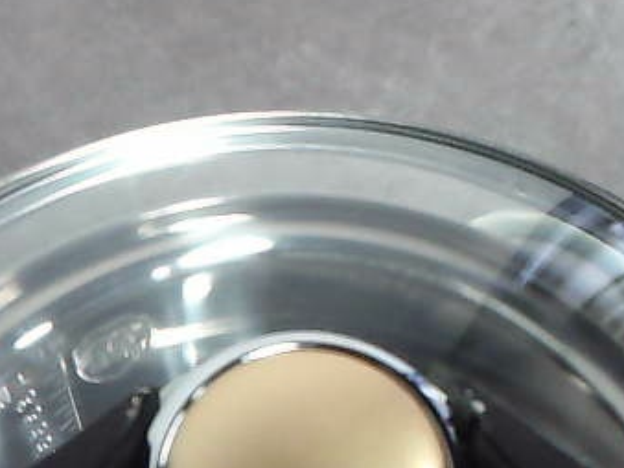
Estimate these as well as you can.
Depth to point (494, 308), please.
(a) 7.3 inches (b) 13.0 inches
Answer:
a
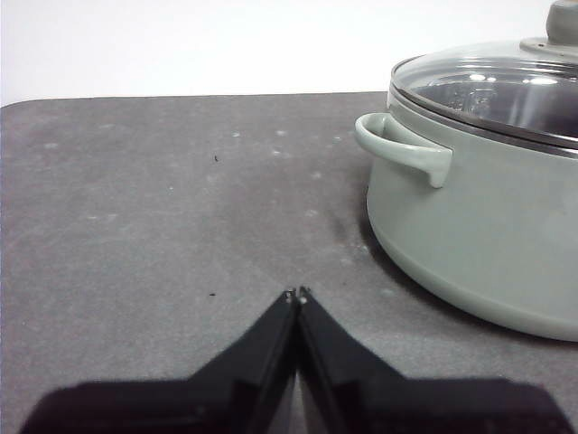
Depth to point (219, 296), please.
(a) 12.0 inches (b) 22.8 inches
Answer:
a
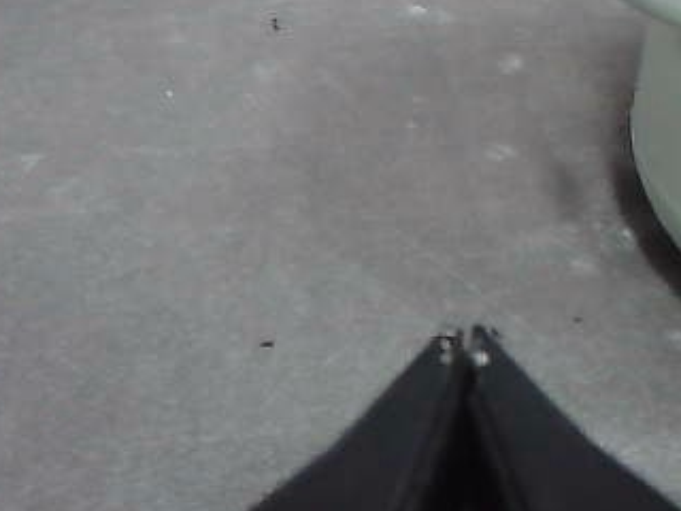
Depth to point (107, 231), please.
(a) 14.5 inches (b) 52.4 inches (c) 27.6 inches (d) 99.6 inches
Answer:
a
